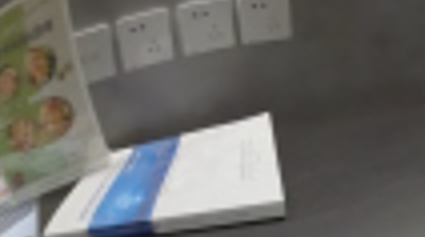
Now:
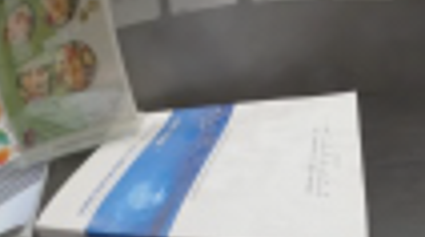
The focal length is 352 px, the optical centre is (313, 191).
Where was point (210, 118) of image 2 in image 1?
[163, 148]
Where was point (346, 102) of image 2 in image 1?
[262, 121]
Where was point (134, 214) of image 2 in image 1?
[123, 211]
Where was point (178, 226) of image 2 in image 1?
[157, 211]
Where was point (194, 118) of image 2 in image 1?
[151, 149]
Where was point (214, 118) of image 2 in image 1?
[166, 147]
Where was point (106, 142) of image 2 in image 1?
[85, 175]
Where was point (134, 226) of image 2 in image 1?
[125, 218]
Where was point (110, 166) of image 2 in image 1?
[94, 188]
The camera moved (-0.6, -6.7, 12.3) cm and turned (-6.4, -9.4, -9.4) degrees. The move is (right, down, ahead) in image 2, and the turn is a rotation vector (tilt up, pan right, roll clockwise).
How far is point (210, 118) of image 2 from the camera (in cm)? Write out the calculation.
Same point in image 1: (163, 148)
Lens distortion: too large to triangulate
Estimated depth ≈ 38.5 cm
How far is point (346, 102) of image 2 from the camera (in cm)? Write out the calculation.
Same point in image 1: (262, 121)
Lens distortion: small
Without the rotation = (262, 121) rotated by (6.4, 9.4, 9.4) degrees = (335, 77)
Parallax in y = 77 - 102 = -25 px
Pixels from centre = 77 - 191 = -114 px
Depth = (focal length × move down - pixels from centre × move ahead) / parallax = (352 × (-6.7) - (-114) × 12.3) / (-25) = (-2358.4 - (-1402.2)) / (-25) = -956.2 / (-25) = 38.2 cm
